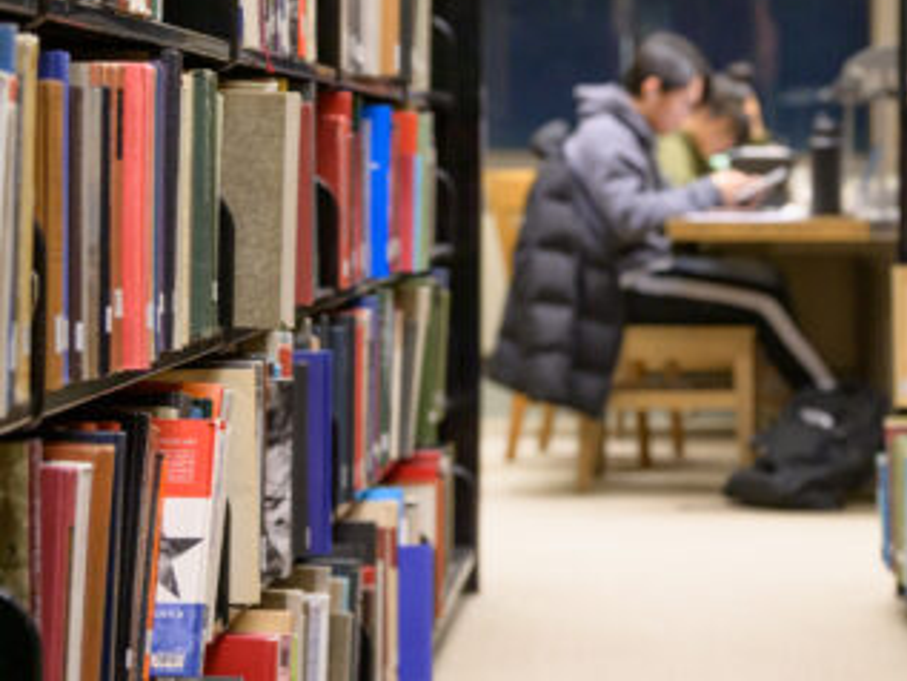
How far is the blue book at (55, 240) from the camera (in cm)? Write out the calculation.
Opposite edges: (55, 51), (55, 389)
True size ≈ 31.0 cm
Apparent size = 389 − 51 = 338 px
Focal length ≈ 3420 px
Distance from the camera = focal length × true size / apparent size = 3420 × 31.0 / 338 = 313.7 cm
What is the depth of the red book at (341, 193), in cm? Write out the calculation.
Opposite edges: (334, 90), (334, 287)
True size ≈ 24.3 cm
Apparent size = 287 − 90 = 197 px
Distance from the camera = focal length × true size / apparent size = 3420 × 24.3 / 197 = 421.9 cm
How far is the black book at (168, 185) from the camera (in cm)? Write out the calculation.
Opposite edges: (170, 54), (166, 351)
True size ≈ 29.6 cm
Apparent size = √((170 − 166)² + (351 − 54)²) = 297 px
Distance from the camera = focal length × true size / apparent size = 3420 × 29.6 / 297 = 340.8 cm
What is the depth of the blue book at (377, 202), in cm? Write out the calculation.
Opposite edges: (378, 103), (377, 278)
True size ≈ 23.3 cm
Apparent size = √((378 − 377)² + (278 − 103)²) = 175 px
Distance from the camera = focal length × true size / apparent size = 3420 × 23.3 / 175 = 455.3 cm
